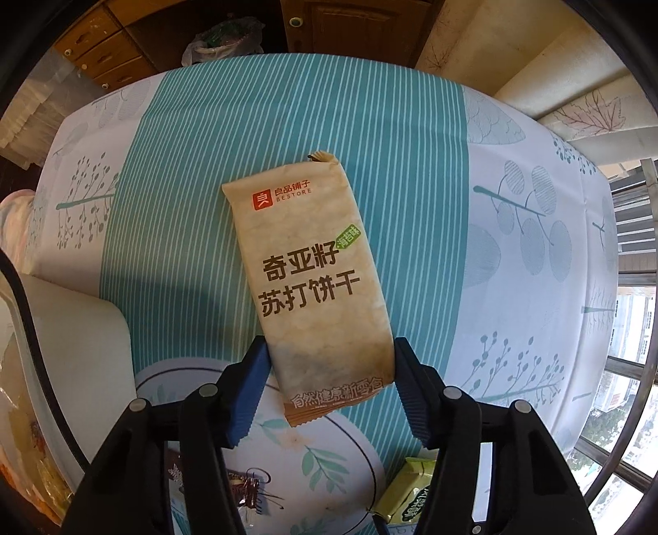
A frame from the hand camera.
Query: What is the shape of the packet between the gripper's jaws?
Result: The packet is a long, flat rectangle.
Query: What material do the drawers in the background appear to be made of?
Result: The drawers appear to be made of wood.
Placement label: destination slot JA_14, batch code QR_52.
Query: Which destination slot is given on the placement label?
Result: Slot JA_14.
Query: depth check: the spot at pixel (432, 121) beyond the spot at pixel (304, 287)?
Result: Yep
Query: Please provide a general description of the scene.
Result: A black two-jawed gripper is positioned over a table covered with a patterned cloth, with a tan packet bearing Chinese text between the jaws. A round plate-like design with leaves, a small green packet and a white container are also visible near the gripper. Wooden drawers stand at the back, and curtains and a window are on the right.
